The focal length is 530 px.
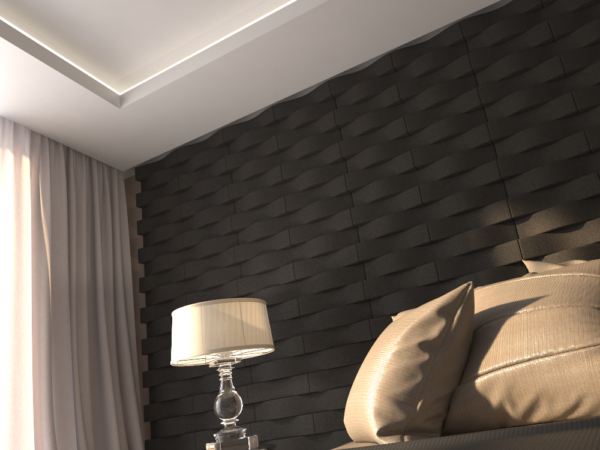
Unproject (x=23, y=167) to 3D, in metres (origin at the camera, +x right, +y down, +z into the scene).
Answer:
(-1.53, -0.32, 3.12)

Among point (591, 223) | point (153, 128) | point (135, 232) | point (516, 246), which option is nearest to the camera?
point (591, 223)

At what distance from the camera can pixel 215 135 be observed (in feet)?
11.4

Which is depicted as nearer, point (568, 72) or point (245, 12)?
point (568, 72)

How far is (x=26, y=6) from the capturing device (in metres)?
2.58

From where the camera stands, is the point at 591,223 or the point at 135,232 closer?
the point at 591,223

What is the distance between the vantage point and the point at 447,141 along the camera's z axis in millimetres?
2610

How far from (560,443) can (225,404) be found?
5.85 ft

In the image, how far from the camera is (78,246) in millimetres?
3383

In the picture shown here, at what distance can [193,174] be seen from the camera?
3.55 metres

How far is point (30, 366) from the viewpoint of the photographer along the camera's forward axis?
2.80 m

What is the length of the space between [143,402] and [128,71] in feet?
6.65

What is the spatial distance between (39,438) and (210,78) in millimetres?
2028

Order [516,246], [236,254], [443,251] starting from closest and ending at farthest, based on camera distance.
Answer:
[516,246], [443,251], [236,254]

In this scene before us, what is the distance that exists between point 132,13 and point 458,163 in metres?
1.76

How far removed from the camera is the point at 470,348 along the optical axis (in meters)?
1.43

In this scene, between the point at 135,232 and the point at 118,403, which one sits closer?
the point at 118,403

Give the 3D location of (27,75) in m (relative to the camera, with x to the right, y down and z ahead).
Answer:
(-1.34, -0.74, 2.78)

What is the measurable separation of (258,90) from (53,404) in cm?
201

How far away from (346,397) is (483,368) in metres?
1.41

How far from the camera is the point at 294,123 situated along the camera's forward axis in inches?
124

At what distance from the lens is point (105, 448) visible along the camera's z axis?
3.05m

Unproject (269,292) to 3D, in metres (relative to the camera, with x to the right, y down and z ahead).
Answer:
(-0.17, 0.38, 2.99)
